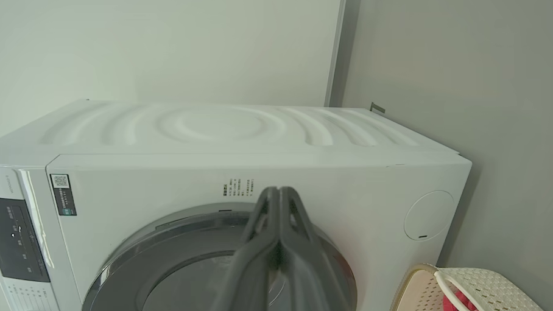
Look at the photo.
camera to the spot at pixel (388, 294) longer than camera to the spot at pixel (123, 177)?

Yes

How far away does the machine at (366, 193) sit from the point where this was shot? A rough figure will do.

The machine at (366, 193) sits about 45 cm away.

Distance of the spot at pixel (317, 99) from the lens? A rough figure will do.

105 cm or so.

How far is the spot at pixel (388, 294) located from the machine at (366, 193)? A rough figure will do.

About 24 cm, straight-line.

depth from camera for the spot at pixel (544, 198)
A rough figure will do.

It's roughly 38 cm from the lens.

